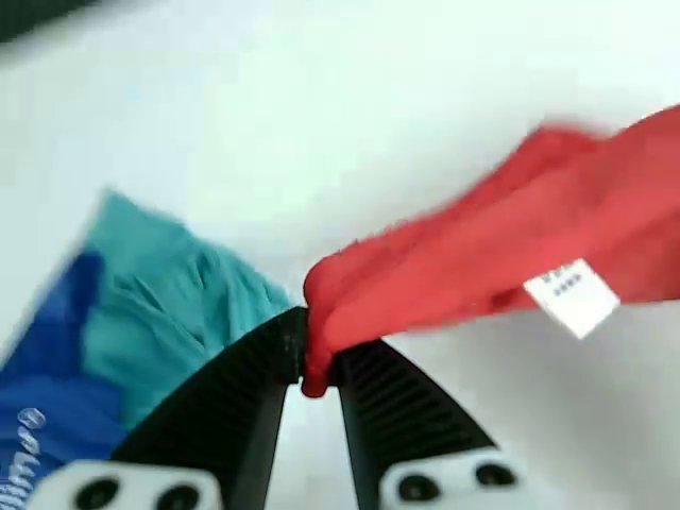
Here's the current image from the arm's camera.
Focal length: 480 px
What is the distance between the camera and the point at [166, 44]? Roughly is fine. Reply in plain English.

45 cm from the camera.

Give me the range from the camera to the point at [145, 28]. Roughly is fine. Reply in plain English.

Looks like 46 cm.

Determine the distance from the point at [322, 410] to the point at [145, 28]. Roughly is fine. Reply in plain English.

I get 39 cm.

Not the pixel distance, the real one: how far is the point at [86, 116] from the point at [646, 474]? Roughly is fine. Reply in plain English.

Looks like 52 cm.

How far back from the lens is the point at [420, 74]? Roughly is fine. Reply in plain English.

Close to 38 cm.

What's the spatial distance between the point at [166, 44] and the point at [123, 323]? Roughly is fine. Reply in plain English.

That's roughly 26 cm.

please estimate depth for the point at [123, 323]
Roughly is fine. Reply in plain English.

Maybe 38 cm.

